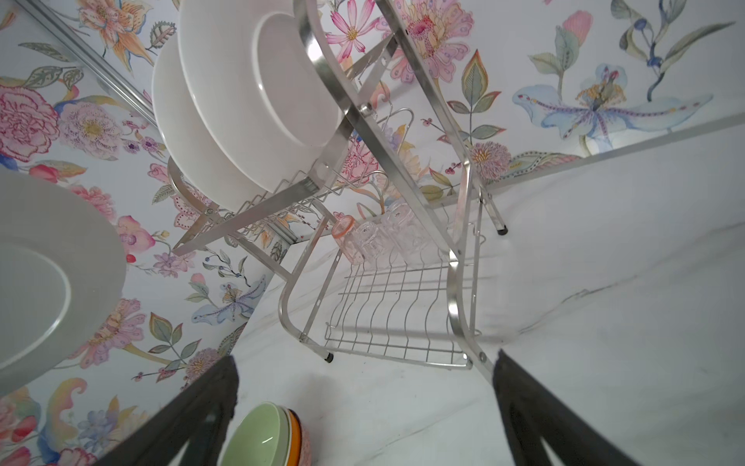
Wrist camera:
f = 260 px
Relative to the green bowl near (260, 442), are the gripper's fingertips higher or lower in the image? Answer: higher
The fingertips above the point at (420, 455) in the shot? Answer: yes
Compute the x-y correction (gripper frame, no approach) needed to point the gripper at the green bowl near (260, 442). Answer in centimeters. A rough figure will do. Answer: left by 15; down by 38
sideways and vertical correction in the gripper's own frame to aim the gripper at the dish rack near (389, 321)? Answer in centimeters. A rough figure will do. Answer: right by 5; down by 28
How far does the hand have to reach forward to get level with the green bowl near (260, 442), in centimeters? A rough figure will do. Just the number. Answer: 15
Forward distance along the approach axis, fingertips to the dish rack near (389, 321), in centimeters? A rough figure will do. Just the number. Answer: 28
